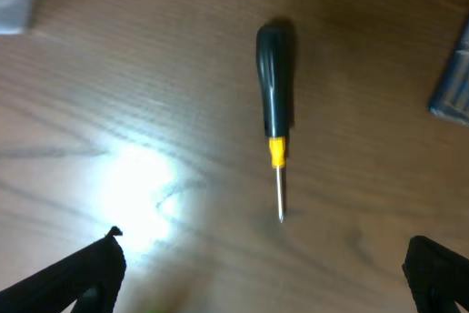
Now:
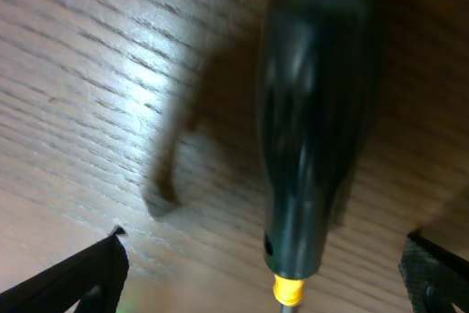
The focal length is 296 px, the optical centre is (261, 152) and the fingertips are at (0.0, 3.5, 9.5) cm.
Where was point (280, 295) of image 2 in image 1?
[274, 159]
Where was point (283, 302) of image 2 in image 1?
[275, 165]
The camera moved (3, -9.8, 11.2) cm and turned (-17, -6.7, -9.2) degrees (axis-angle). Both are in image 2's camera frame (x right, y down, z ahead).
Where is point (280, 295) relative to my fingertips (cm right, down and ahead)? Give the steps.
Same point in image 1: (274, 159)
Lens distortion: small
Without the rotation = (274, 159) rotated by (17, 6.7, 9.2) degrees = (316, 74)
Disparity in y = 74 − 295 = -221 px
Pixels from centre = 74 − 152 = -78 px
Depth = (focal length × move down − pixels from centre × move ahead) ÷ disparity = (296 × (-9.8) − (-78) × 11.2) ÷ (-221) = (-2900.8 − (-873.6)) ÷ (-221) = -2027.2 ÷ (-221) = 9.2 cm
Right of the camera = (x − centre x) × depth ÷ focal length = (280 − 261) × 9.2 ÷ 296 = 0.6 cm
Down from the camera = (y − centre y) × depth ÷ focal length = (295 − 152) × 9.2 ÷ 296 = 4.4 cm
Offset = (right, down, depth) − fingertips = (0.6, 4.4, 9.2) − (0.0, 3.5, 9.5) = (0.6, 0.9, -0.3) cm
Would the fingertips close on that exact spot? yes
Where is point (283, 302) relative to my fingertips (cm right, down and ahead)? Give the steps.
Same point in image 1: (275, 165)
Lens distortion: small
Without the rotation = (275, 165) rotated by (17, 6.7, 9.2) degrees = (316, 81)
Disparity in y = 81 − 302 = -221 px
Pixels from centre = 81 − 152 = -71 px
Depth = (focal length × move down − pixels from centre × move ahead) ÷ disparity = (296 × (-9.8) − (-71) × 11.2) ÷ (-221) = (-2900.8 − (-795.2)) ÷ (-221) = -2105.6 ÷ (-221) = 9.5 cm
Right of the camera = (x − centre x) × depth ÷ focal length = (283 − 261) × 9.5 ÷ 296 = 0.7 cm
Down from the camera = (y − centre y) × depth ÷ focal length = (302 − 152) × 9.5 ÷ 296 = 4.8 cm
Offset = (right, down, depth) − fingertips = (0.7, 4.8, 9.5) − (0.0, 3.5, 9.5) = (0.7, 1.3, 0.0) cm
Would the fingertips close on that exact spot? maybe
